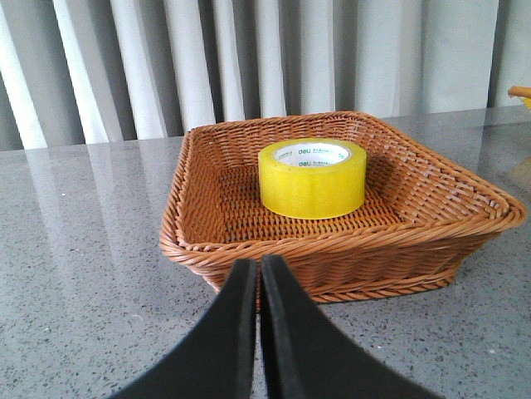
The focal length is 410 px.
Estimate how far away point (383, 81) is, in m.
0.740
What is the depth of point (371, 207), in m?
0.406
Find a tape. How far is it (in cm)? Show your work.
Pixel: (311, 177)
Edge pixels: (259, 179), (365, 179)
Size in pixels = 365 - 259 = 106 px
Physical size ≈ 10.5 cm
Depth = focal length * physical size / size in pixels = 410 * 10.5 / 106 = 40.6 cm
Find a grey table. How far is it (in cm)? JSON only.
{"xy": [83, 274], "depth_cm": 34.7}
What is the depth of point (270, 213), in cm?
40.7
